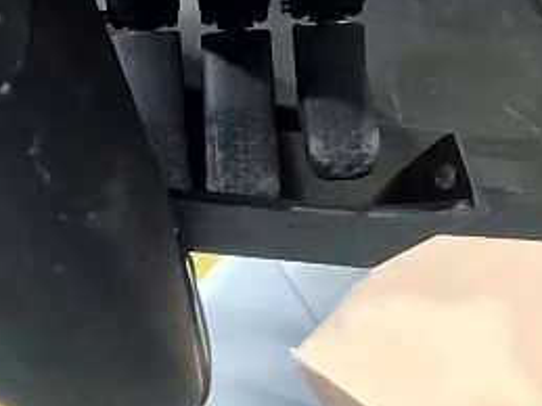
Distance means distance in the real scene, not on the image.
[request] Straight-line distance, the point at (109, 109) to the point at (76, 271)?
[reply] About 17 millimetres.
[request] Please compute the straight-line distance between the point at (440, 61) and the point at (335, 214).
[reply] About 80 millimetres.
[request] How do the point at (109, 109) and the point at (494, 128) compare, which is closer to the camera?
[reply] The point at (109, 109).
